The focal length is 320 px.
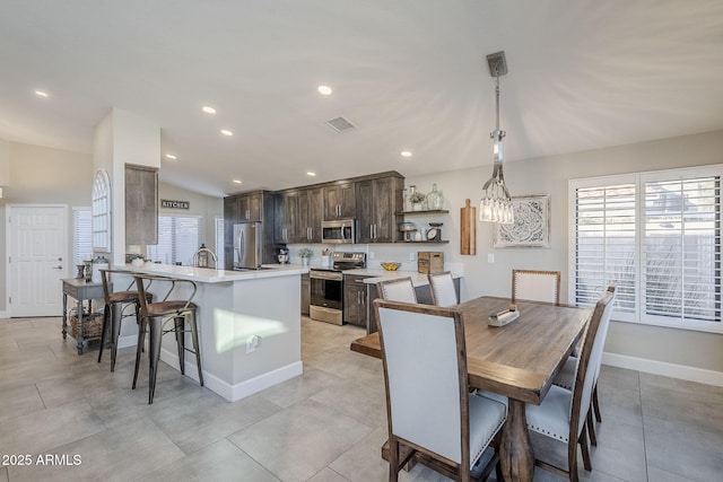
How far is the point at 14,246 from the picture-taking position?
580cm

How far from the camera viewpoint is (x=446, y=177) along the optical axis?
4.74 metres

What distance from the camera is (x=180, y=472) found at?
6.13 ft

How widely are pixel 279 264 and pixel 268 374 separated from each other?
13.3ft

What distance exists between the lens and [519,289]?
3359 mm

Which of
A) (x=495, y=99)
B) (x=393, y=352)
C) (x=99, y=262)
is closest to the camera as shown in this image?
(x=393, y=352)

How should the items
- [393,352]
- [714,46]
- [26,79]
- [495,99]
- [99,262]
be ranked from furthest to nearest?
[99,262], [26,79], [495,99], [714,46], [393,352]

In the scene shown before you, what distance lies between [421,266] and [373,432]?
2857 mm

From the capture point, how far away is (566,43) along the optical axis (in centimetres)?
205

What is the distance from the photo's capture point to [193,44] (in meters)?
2.58

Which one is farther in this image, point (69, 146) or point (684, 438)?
point (69, 146)

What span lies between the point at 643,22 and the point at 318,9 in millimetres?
1891

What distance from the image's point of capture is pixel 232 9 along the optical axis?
2.17m

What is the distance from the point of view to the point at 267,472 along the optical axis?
6.16 ft

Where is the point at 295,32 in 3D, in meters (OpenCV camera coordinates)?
(-0.47, -1.48, 2.30)

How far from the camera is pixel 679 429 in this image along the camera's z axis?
2.32m

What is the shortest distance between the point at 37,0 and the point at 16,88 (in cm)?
199

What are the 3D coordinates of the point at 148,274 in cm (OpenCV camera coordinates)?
(-212, 34, 323)

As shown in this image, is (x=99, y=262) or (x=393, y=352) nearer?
(x=393, y=352)

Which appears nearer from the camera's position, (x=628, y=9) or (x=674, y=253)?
(x=628, y=9)

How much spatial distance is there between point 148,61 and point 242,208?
15.0 ft

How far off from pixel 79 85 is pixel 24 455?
11.3 ft

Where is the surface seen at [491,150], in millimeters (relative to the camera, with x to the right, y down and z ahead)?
(1576, -1092, 3922)
